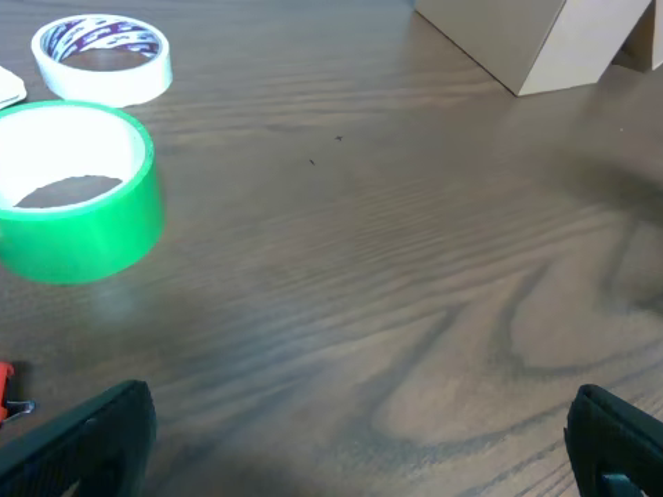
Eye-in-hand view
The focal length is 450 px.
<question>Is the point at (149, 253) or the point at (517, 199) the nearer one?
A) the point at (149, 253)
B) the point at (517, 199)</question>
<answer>A) the point at (149, 253)</answer>
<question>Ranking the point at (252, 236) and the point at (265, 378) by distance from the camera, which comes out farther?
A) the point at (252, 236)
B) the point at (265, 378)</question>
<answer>A) the point at (252, 236)</answer>
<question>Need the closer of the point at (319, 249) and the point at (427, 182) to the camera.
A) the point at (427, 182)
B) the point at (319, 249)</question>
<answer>B) the point at (319, 249)</answer>
